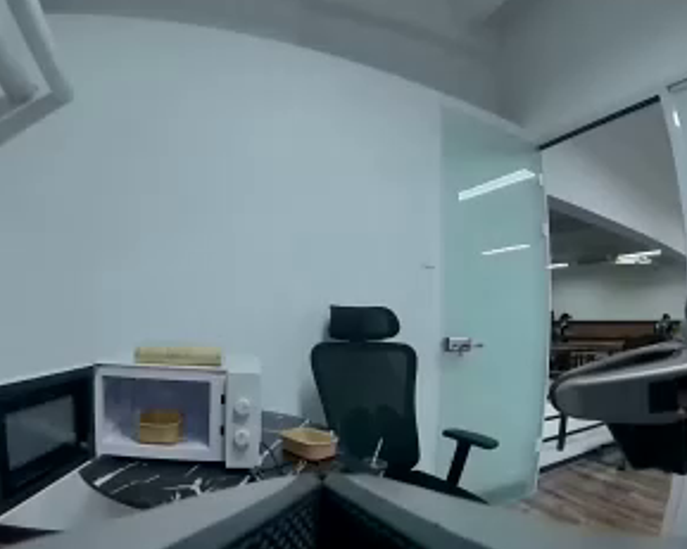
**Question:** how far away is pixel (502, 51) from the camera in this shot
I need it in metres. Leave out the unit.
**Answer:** 2.616

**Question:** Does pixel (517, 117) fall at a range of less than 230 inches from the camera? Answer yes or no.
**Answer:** yes

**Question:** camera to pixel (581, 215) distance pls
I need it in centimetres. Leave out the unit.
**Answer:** 296.3

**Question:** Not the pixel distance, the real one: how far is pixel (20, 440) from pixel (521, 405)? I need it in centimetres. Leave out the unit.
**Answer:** 238.4

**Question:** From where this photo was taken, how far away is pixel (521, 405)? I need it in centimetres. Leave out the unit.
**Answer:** 204.2

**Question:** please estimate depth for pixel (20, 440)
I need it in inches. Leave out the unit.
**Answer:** 18.9

